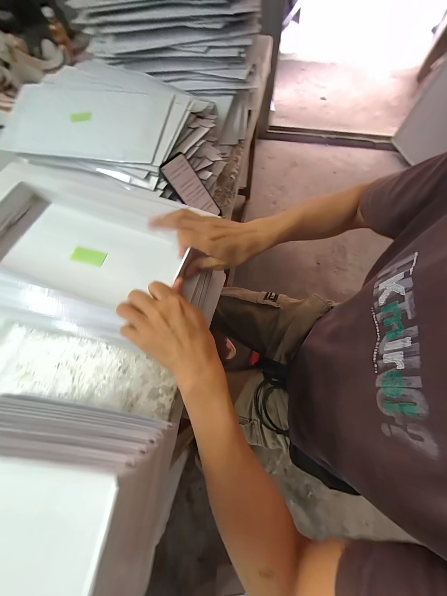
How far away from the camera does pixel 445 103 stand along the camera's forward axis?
100.3 centimetres

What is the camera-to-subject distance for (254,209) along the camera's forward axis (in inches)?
56.89

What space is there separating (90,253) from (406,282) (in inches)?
16.60

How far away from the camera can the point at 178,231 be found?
29.5 centimetres

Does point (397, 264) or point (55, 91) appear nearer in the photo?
point (397, 264)

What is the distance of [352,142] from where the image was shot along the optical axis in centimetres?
149.0

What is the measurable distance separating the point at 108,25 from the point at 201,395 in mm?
920

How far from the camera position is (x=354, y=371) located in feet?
0.83

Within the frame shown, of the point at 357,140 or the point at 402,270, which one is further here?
the point at 357,140

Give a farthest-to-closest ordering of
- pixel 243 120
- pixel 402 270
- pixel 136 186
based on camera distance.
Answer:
pixel 243 120
pixel 136 186
pixel 402 270

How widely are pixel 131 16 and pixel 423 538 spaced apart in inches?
40.56

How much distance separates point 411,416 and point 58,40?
5.367 ft

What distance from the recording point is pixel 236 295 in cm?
58.5

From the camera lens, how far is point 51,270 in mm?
305

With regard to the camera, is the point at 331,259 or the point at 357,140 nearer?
the point at 331,259

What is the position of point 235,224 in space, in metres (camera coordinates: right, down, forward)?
(0.018, -0.117, 0.326)

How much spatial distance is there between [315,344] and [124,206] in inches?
17.19

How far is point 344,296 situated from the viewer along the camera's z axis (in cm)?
122.2

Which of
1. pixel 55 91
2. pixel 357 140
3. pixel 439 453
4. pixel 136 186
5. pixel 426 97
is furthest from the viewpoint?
pixel 357 140

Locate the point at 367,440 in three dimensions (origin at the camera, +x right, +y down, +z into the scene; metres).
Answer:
(0.145, 0.144, 0.206)

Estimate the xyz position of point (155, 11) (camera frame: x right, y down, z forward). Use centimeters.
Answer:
(-16.9, -71.4, 51.0)

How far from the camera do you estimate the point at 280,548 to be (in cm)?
18.4

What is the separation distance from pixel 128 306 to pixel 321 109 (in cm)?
226.0
